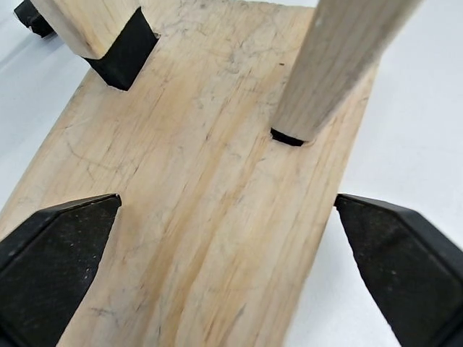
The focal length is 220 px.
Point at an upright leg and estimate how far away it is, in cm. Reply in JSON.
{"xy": [340, 65], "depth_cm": 6.1}
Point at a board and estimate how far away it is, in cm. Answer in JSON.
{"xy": [203, 203], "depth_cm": 9.6}
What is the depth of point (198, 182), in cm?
9.9
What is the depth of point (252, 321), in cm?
8.0
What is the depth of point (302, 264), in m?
0.083
